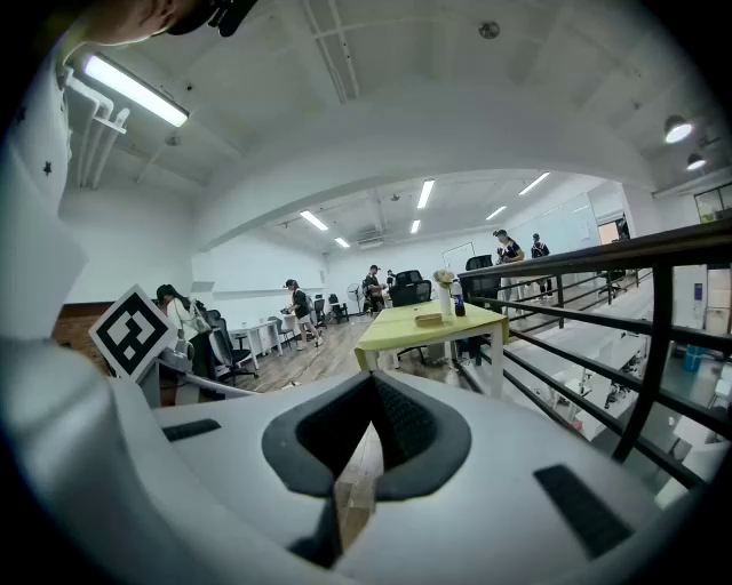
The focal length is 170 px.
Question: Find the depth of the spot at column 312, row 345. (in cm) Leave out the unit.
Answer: 383.7

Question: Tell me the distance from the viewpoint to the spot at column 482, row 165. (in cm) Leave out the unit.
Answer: 151.1

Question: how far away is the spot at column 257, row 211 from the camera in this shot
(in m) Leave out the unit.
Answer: 1.851

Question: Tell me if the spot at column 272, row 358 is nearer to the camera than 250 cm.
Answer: No

